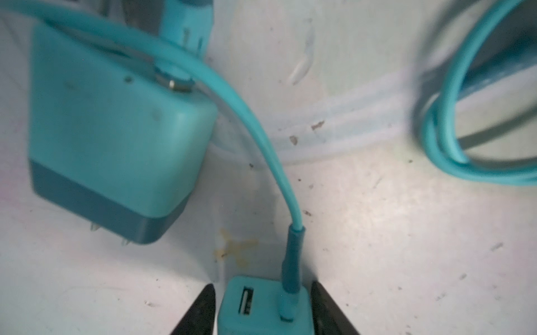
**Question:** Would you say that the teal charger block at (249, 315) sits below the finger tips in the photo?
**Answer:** Yes.

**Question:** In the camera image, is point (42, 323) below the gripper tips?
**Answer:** Yes.

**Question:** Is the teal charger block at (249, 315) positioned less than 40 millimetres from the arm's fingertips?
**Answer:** Yes.

